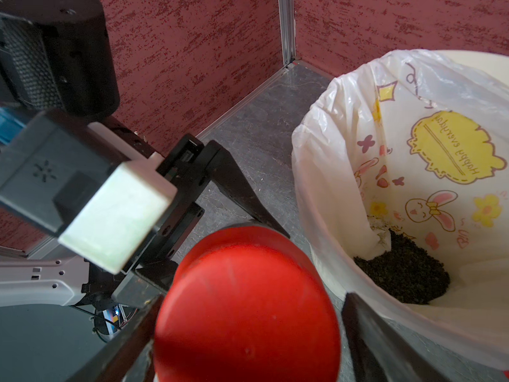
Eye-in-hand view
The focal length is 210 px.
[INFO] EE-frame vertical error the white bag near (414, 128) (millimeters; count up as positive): +33
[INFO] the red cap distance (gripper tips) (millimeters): 26
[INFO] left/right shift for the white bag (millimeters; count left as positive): -189
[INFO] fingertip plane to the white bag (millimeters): 194
